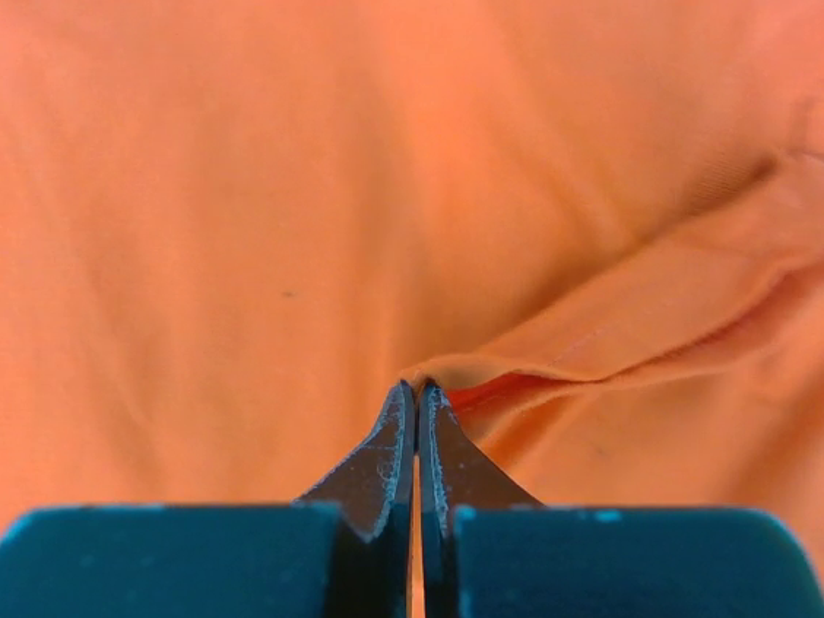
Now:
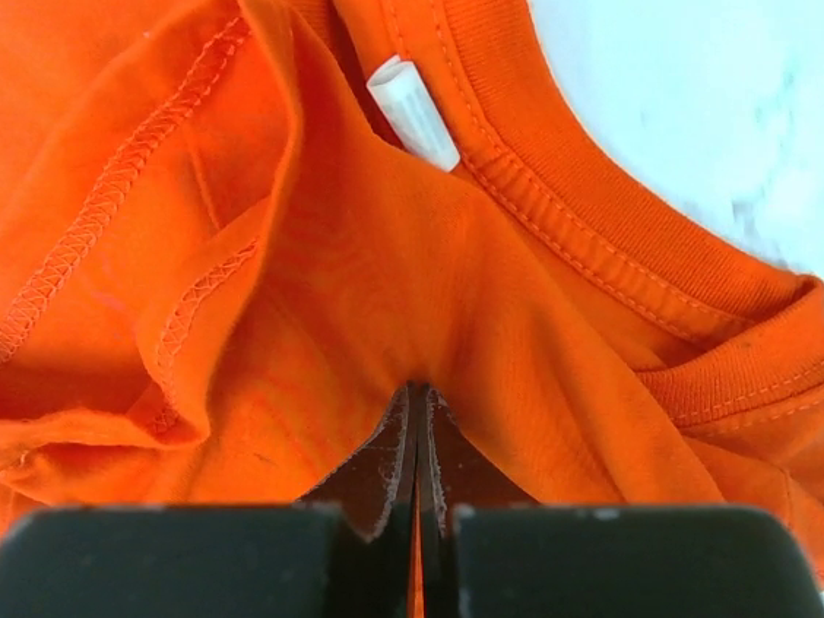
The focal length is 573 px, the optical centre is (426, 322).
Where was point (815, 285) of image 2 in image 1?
out of view
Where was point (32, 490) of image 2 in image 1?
out of view
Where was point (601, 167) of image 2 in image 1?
out of view
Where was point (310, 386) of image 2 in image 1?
out of view
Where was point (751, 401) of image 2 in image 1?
out of view
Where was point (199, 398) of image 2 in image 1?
out of view
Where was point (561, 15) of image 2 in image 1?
out of view
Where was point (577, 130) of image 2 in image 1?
out of view
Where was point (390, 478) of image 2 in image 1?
on the gripper
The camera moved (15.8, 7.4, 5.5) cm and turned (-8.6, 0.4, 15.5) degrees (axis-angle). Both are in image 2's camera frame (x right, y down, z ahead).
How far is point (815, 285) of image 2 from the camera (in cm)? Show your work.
In image 1: out of view, so can't triangulate
Estimated depth ≈ 14.2 cm
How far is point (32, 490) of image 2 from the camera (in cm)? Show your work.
In image 1: out of view, so can't triangulate
Estimated depth ≈ 14.4 cm
